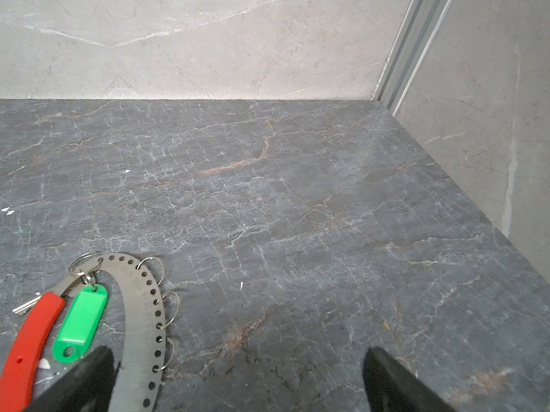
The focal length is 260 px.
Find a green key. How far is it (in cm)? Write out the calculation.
Location: (80, 323)
Opposite edges: (65, 316), (95, 330)
Span in pixels = √((95 − 65)² + (330 − 316)²) = 33 px
Actual span ≈ 2.4 cm
Depth = focal length × actual span ÷ span in pixels = 260 × 2.4 ÷ 33 = 18.9 cm
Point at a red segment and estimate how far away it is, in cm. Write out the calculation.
Location: (25, 354)
Opposite edges: (7, 358), (36, 369)
Span in pixels = √((36 − 7)² + (369 − 358)²) = 31 px
Actual span ≈ 2.0 cm
Depth = focal length × actual span ÷ span in pixels = 260 × 2.0 ÷ 31 = 16.8 cm
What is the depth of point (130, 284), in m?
0.193
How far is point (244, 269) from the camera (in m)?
0.211
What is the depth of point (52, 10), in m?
0.332
